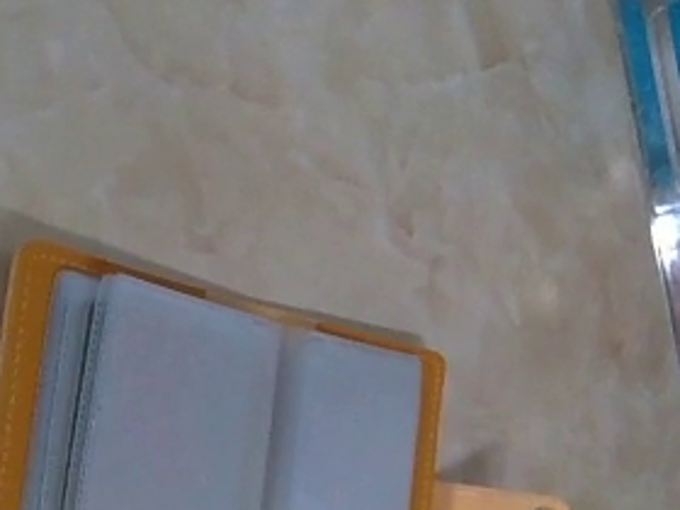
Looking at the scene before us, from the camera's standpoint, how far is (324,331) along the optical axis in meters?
0.277

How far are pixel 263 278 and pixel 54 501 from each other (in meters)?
0.093

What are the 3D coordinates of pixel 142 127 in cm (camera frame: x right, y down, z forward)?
(-4.9, -3.1, 23.6)

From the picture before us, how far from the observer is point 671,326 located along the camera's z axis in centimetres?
46.8

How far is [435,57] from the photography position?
13.21 inches

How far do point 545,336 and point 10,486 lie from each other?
24.0cm

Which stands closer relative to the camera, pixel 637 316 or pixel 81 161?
pixel 81 161

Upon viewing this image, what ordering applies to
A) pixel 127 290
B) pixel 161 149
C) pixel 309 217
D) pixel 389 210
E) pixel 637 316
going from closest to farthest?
1. pixel 127 290
2. pixel 161 149
3. pixel 309 217
4. pixel 389 210
5. pixel 637 316

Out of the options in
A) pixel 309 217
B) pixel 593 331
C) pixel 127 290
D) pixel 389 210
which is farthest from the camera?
pixel 593 331

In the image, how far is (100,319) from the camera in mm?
206

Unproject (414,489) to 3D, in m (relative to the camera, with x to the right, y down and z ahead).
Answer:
(0.023, 0.073, 0.297)

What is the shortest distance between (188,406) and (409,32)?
157 mm

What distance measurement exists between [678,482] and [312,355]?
0.889 ft

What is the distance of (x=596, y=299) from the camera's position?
1.354 ft

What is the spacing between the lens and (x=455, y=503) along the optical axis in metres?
0.317

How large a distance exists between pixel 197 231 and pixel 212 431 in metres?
0.052

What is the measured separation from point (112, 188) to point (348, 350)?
0.287 feet

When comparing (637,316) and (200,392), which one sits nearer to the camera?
(200,392)

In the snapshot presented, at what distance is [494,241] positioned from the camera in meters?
0.356

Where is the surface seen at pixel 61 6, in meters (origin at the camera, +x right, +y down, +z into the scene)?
(-0.064, -0.057, 0.221)

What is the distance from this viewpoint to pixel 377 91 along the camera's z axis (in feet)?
1.016

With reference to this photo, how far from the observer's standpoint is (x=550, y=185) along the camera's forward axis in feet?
1.276

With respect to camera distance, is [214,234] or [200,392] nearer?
[200,392]
